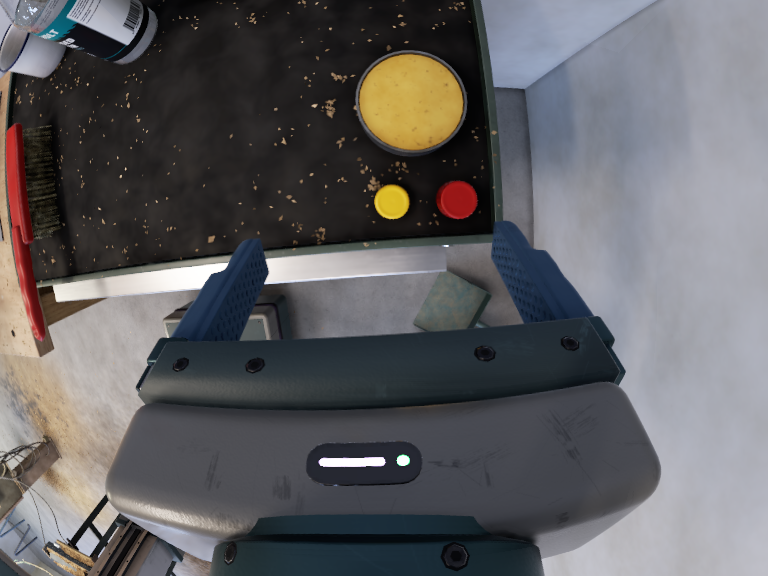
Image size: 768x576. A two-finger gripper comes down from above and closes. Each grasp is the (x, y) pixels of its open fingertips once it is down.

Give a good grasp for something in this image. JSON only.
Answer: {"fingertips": [[453, 229], [454, 169]]}

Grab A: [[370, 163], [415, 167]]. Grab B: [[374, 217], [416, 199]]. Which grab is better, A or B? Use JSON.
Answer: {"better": "B", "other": "misses"}

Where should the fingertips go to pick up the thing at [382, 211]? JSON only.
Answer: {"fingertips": [[376, 225], [407, 178]]}

